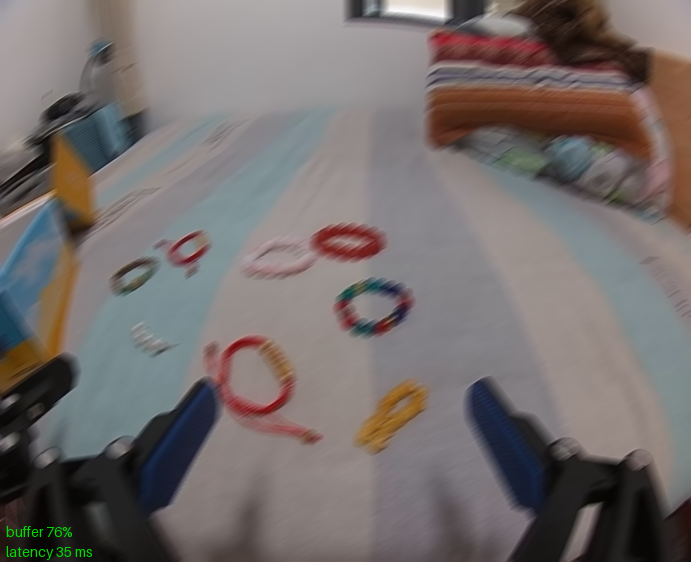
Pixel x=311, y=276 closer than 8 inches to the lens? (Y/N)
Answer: N
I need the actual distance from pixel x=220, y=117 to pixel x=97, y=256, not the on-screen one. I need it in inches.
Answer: 39.1 inches
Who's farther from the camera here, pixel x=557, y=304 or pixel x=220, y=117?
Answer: pixel x=220, y=117
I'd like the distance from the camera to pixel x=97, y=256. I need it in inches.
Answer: 14.1 inches
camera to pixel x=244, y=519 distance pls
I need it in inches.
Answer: 5.2 inches
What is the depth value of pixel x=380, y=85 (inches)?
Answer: 41.3 inches
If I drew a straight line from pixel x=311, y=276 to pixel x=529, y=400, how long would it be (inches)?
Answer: 9.1 inches
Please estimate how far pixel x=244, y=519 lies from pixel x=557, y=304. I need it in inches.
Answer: 13.5 inches
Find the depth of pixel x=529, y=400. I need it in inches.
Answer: 7.5 inches
